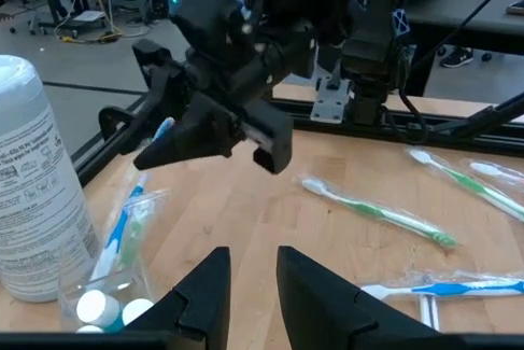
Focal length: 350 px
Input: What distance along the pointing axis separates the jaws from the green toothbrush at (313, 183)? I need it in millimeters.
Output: 346 mm
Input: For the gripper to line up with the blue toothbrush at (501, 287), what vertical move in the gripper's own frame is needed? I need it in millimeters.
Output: 138 mm down
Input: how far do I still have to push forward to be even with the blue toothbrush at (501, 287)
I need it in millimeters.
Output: 186 mm
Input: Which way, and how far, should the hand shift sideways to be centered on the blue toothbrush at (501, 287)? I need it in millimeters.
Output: 260 mm to the right
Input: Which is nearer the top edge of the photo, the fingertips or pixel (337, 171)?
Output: pixel (337, 171)
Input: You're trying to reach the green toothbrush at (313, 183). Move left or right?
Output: right
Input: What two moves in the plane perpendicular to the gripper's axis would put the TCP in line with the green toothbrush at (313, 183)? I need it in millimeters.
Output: 114 mm to the right; 86 mm down
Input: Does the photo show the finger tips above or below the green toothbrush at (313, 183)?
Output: below
